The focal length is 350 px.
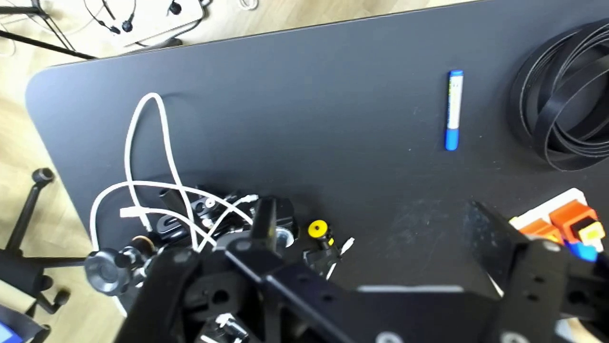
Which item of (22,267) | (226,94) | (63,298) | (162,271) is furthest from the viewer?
(63,298)

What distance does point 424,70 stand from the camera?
0.542 metres

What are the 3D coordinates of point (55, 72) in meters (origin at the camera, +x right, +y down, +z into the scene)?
(-0.388, -0.155, 0.540)

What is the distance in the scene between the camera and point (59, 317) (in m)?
1.952

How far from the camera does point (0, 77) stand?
4.657ft

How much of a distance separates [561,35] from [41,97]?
31.64 inches

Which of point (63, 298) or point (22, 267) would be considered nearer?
point (22, 267)

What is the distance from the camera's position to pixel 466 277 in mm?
723

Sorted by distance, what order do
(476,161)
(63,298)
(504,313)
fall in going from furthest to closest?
1. (63,298)
2. (476,161)
3. (504,313)

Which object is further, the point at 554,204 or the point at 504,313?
the point at 554,204

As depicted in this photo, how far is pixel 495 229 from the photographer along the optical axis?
13.5 centimetres

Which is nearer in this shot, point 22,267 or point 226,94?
point 226,94

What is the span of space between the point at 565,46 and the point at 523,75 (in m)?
0.062

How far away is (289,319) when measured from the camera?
9.9 centimetres

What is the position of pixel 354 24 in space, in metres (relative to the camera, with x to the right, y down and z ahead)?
(0.070, -0.217, 0.511)

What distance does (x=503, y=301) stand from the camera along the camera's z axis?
8.0 centimetres

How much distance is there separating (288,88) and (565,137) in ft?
1.463

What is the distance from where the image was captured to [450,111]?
1.854 ft

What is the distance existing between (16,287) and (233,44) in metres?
1.308

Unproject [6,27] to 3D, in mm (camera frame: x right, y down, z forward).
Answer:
(-1129, -547, 1316)

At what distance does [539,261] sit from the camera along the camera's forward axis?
0.346 ft

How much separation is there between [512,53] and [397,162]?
23.9 cm

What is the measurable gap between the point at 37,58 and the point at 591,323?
5.920 feet
